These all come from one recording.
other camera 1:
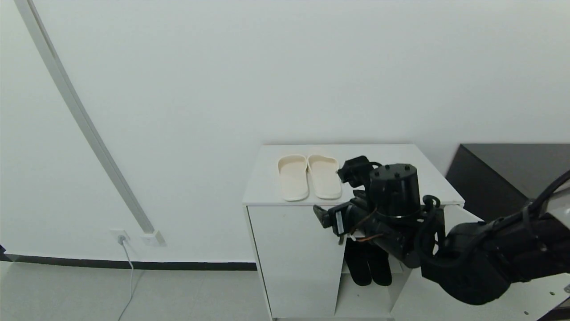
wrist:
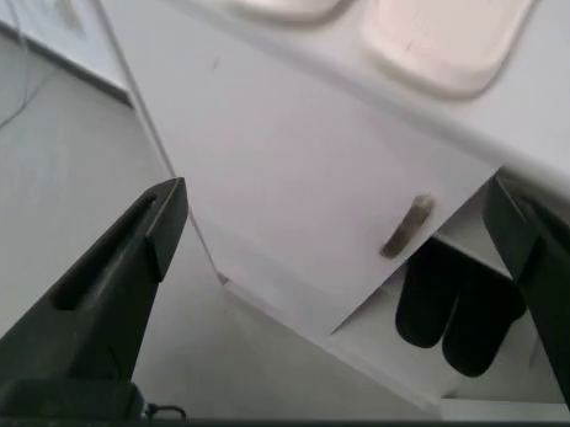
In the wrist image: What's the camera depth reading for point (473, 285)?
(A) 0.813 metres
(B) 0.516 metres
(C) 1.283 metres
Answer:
(B) 0.516 metres
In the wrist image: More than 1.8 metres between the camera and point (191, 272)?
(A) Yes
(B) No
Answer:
(B) No
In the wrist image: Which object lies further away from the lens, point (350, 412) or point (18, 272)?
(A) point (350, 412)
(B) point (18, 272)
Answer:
(B) point (18, 272)
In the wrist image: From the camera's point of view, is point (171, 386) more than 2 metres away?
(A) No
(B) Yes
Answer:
(A) No
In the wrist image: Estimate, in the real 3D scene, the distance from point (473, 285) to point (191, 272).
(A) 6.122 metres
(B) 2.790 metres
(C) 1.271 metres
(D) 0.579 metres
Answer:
(D) 0.579 metres
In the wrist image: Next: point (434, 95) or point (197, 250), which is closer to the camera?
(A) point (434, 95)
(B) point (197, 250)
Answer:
(A) point (434, 95)
